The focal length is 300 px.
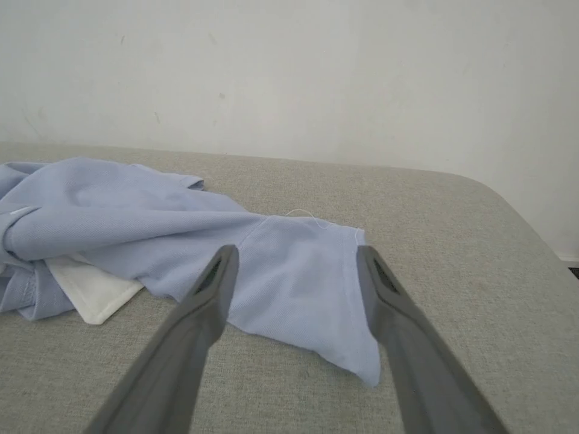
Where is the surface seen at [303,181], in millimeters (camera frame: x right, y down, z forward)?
(18, -46, 385)

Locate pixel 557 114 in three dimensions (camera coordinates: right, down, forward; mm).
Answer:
(467, -180, 497)

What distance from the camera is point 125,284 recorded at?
224 millimetres

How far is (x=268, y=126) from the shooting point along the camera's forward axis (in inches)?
21.59

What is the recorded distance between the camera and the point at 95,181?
0.268 meters

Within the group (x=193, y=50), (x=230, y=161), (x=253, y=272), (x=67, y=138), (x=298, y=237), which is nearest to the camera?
(x=253, y=272)

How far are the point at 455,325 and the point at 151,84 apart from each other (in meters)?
0.566

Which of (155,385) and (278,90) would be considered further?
(278,90)

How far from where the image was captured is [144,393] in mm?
59

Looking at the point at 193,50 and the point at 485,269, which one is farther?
the point at 193,50

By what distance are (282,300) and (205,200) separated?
0.119 m

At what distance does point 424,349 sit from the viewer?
6.7 cm

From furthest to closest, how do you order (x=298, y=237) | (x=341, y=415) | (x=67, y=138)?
1. (x=67, y=138)
2. (x=298, y=237)
3. (x=341, y=415)

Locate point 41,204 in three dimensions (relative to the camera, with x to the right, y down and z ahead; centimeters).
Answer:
(-19.5, -1.0, 23.7)

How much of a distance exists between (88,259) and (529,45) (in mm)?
638

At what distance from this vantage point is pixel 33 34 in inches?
19.38

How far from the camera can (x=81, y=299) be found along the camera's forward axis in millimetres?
207

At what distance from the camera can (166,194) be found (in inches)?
10.29

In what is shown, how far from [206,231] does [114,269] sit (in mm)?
71

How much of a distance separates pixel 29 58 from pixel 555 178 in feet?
3.222

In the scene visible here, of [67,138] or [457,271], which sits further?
[67,138]

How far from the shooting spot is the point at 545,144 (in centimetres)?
52.7

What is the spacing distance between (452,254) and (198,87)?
1.535ft
